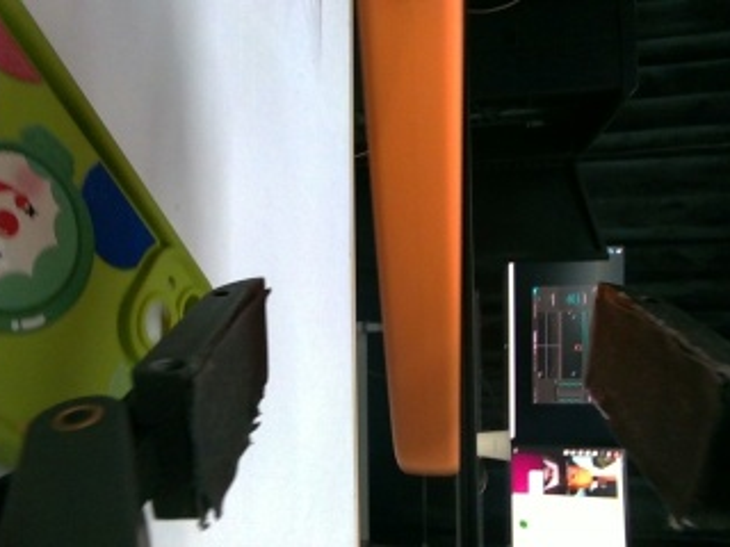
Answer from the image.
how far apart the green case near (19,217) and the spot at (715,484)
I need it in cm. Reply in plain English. 13.4 centimetres
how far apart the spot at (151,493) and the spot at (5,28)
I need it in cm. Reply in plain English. 9.9 centimetres
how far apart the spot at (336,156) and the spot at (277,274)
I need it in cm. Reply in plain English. 14.7 centimetres
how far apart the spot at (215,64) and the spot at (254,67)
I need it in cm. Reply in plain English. 4.1 centimetres
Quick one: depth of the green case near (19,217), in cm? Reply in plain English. Depth: 10.6 centimetres.
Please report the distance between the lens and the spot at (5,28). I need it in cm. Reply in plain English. Close to 10.4 centimetres.
